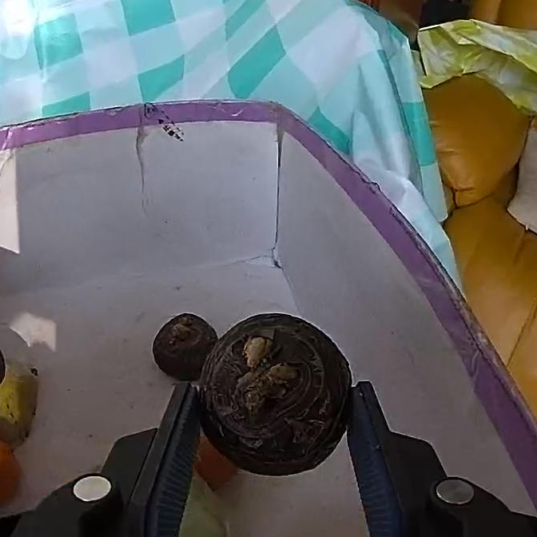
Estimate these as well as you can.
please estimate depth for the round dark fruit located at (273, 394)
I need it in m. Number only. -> 0.109
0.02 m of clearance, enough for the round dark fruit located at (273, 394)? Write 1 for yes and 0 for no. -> 0
